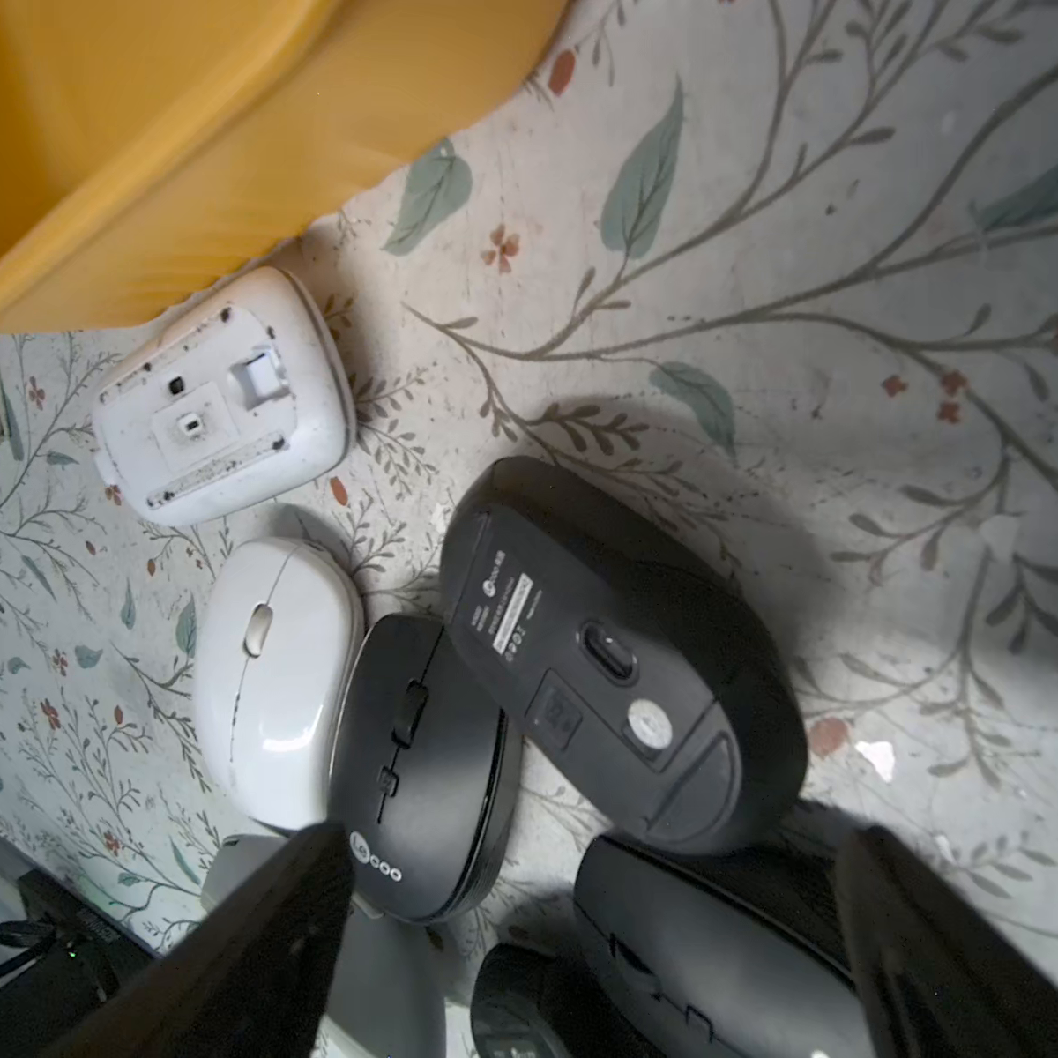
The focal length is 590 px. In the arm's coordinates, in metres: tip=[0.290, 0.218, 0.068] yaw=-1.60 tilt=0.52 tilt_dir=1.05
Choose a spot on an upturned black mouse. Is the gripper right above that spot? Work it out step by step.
Upturned black mouse: pixel (604, 659)
Where the gripper would land: (670, 752)
Gap right in the picture: about -0.016 m
Gap up in the picture: about 0.015 m
Picture right, in the arm's axes = (cos(yaw), sin(yaw)) = (cos(-1.60), sin(-1.60)) = (-0.029, -1.000)
Picture up, in the arm's axes = (-sin(yaw), cos(yaw)) = (1.000, -0.029)
Move = gap right * picture right + gap up * picture up = -0.016 * (-0.029, -1.000) + 0.015 * (1.000, -0.029) = (0.015, 0.016) m
Goal = tip + move = (0.290, 0.218) + (0.015, 0.016) = (0.305, 0.234) m
Distance to move = sqrt(0.015^2 + 0.016^2) = 0.022 m
Lined up (within 0.02 m)? 0.022 >= 0.02, so no
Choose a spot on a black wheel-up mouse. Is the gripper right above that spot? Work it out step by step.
Black wheel-up mouse: pixel (419, 761)
Where the gripper would land: (670, 752)
Gap right in the picture: about -0.077 m
Gap up in the picture: about -0.030 m
Picture right, in the arm's axes = (cos(yaw), sin(yaw)) = (cos(-1.60), sin(-1.60)) = (-0.029, -1.000)
Picture up, in the arm's axes = (-sin(yaw), cos(yaw)) = (1.000, -0.029)
Move = gap right * picture right + gap up * picture up = -0.077 * (-0.029, -1.000) + (-0.030) * (1.000, -0.029) = (-0.028, 0.078) m
Goal = tip + move = (0.290, 0.218) + (-0.028, 0.078) = (0.262, 0.296) m
Distance to move = sqrt((-0.028)^2 + 0.078^2) = 0.083 m
Lined up (within 0.02 m)? 0.083 >= 0.02, so no
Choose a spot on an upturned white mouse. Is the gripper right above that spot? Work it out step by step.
Upturned white mouse: pixel (219, 402)
Where the gripper would land: (670, 752)
Gap right in the picture: about -0.145 m
Gap up in the picture: about 0.062 m
Picture right, in the arm's axes = (cos(yaw), sin(yaw)) = (cos(-1.60), sin(-1.60)) = (-0.029, -1.000)
Picture up, in the arm's axes = (-sin(yaw), cos(yaw)) = (1.000, -0.029)
Move = gap right * picture right + gap up * picture up = -0.145 * (-0.029, -1.000) + 0.062 * (1.000, -0.029) = (0.066, 0.143) m
Goal = tip + move = (0.290, 0.218) + (0.066, 0.143) = (0.356, 0.361) m
Distance to move = sqrt(0.066^2 + 0.143^2) = 0.157 m
Lined up (within 0.02 m)? 0.157 >= 0.02, so no
